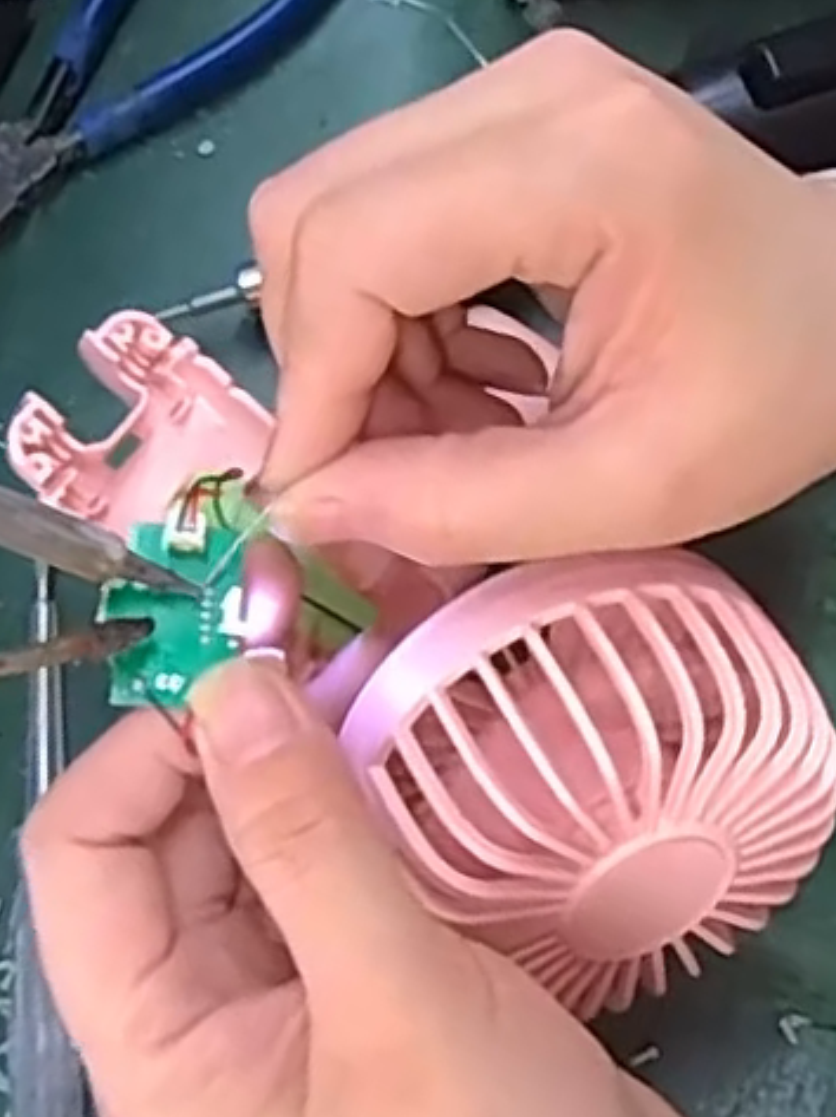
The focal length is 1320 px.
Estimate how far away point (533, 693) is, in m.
0.21
